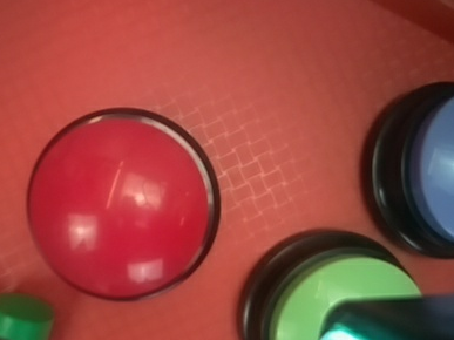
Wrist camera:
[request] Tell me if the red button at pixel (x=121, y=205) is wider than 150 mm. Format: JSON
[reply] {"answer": false}
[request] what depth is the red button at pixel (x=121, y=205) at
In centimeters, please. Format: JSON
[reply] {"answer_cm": 14.8}
